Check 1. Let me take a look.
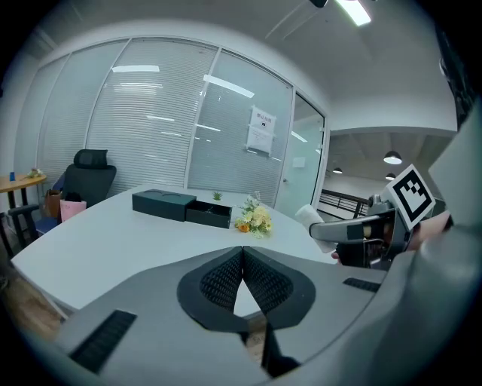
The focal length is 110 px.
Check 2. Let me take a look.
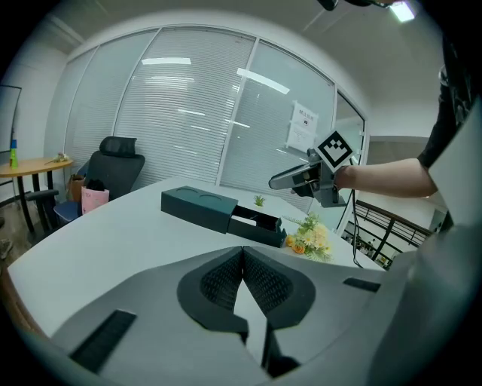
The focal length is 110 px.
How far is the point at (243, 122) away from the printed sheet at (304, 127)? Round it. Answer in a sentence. Between the point at (243, 122) and the printed sheet at (304, 127), the distance is 65 cm.
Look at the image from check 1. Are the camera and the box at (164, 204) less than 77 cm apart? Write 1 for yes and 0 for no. 1
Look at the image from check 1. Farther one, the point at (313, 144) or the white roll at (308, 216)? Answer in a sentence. As for the point at (313, 144) and the white roll at (308, 216), the farther away is the point at (313, 144).
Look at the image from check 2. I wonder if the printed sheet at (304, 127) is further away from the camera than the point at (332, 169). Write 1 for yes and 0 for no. 1
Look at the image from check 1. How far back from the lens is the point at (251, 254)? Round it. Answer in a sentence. The distance from the camera to the point at (251, 254) is 9 cm.
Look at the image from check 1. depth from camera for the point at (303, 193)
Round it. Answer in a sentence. The distance between the lens and the point at (303, 193) is 188 cm.
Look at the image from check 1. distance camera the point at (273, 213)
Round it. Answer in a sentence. The camera depth at the point at (273, 213) is 70 cm.
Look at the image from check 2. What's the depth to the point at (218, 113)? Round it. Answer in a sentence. Measured from the camera, the point at (218, 113) is 83 cm away.
